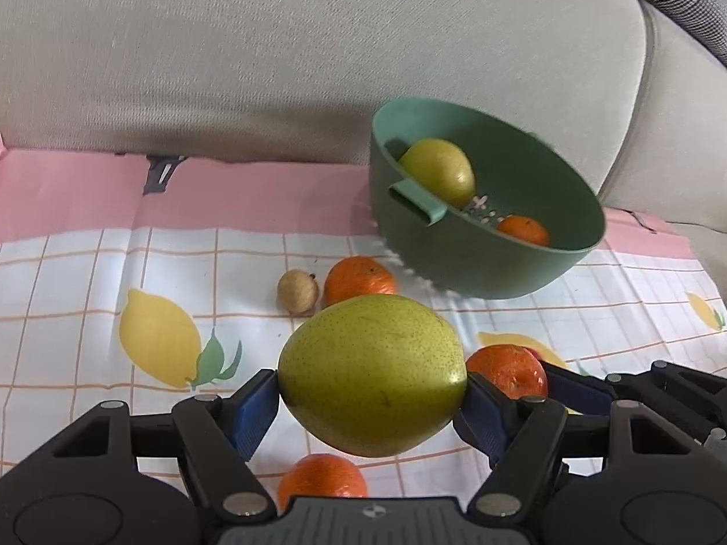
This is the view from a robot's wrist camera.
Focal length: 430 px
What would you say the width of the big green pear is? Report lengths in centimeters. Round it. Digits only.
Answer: 6
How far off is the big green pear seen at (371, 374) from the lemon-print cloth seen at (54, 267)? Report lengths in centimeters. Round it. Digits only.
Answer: 25
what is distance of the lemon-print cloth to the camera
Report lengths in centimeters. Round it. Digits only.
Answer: 24
